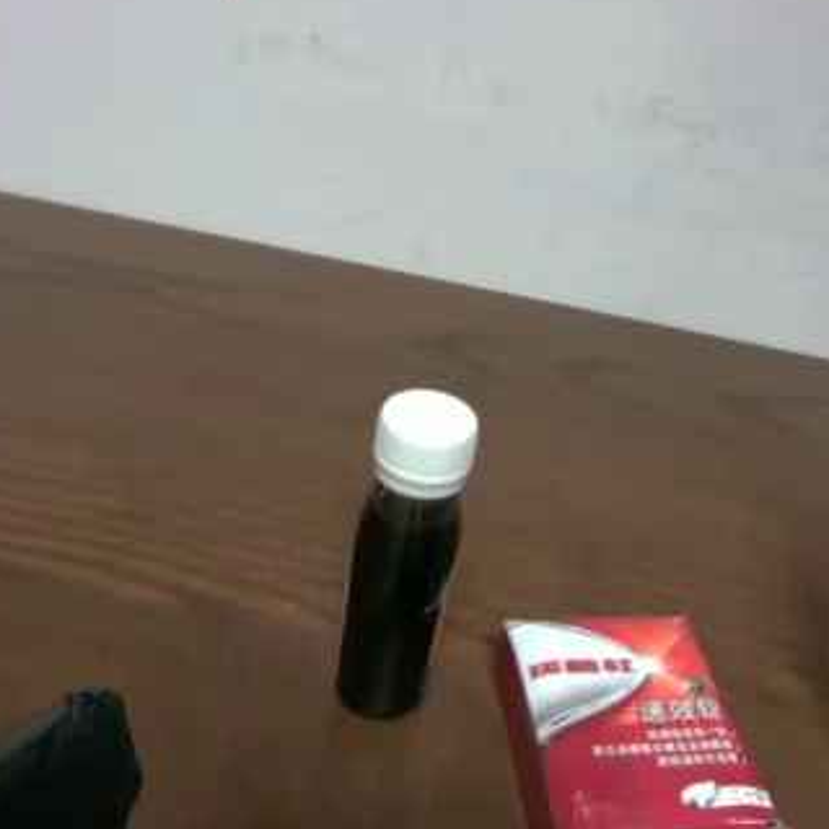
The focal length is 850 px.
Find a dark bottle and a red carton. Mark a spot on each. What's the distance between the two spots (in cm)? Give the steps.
Dark bottle: at (408, 542), depth ≈ 25.1 cm
Red carton: at (648, 804), depth ≈ 24.0 cm
Difference across the image ≈ 10.2 cm
Depth difference = 25.1 - 24.0 = 1.1 cm
Straight-line distance = √(difference across the image² + depth difference²) = √(10.2² + 1.1²) = 10.3 cm
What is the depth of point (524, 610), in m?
0.348
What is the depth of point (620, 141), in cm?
54.5
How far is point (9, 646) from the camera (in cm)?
28.3
